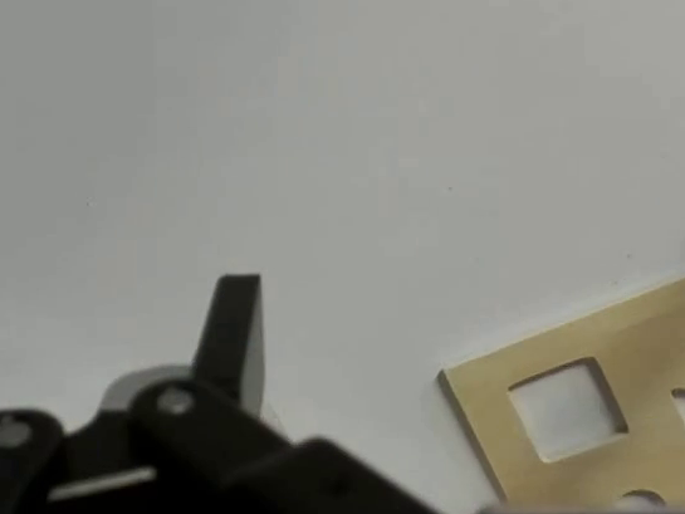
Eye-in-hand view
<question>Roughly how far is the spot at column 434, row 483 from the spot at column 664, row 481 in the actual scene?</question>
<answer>As the crow flies, the spot at column 434, row 483 to the spot at column 664, row 481 is 8.7 cm.</answer>
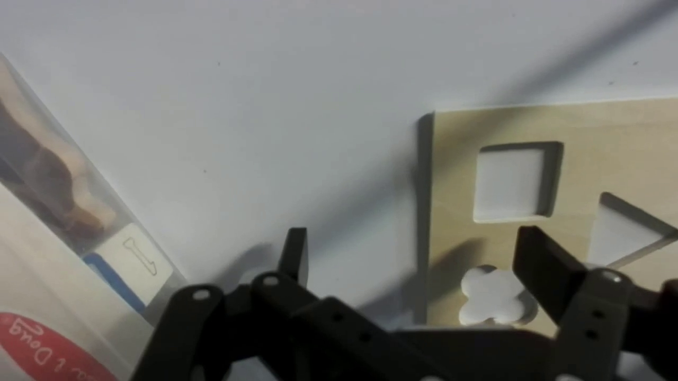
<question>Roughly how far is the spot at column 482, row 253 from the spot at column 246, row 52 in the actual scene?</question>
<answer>As the crow flies, the spot at column 482, row 253 to the spot at column 246, row 52 is 13.5 cm.</answer>
